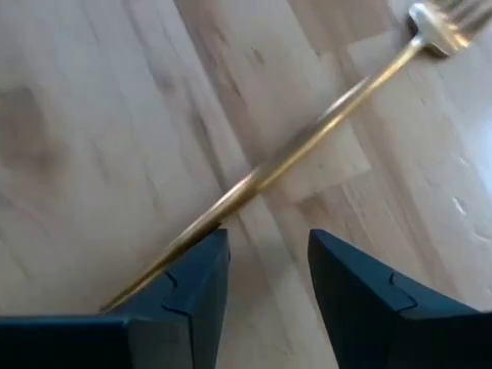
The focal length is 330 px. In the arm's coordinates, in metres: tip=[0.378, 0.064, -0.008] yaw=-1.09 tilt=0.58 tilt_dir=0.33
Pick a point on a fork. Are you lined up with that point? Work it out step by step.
Fork: at (450, 21)
Spot straight below the gripper: (273, 242)
Offset right in the image ≈ 0.074 m
Offset up in the image ≈ 0.088 m
Image right, in the arm's axes = (cos(yaw), sin(yaw)) = (cos(-1.09), sin(-1.09)) = (0.462, -0.887)
Image up, in the arm's axes = (-sin(yaw), cos(yaw)) = (0.887, 0.462)
Move = offset right × image right + offset up × image up = 0.074 × (0.462, -0.887) + 0.088 × (0.887, 0.462) = (0.112, -0.025) m
Target = tip + move = (0.378, 0.064) + (0.112, -0.025) = (0.490, 0.039) m
Length of the move = √(0.112² + (-0.025)²) = 0.115 m
Lined up (within 0.02 m)? 0.115 ≥ 0.02, so no
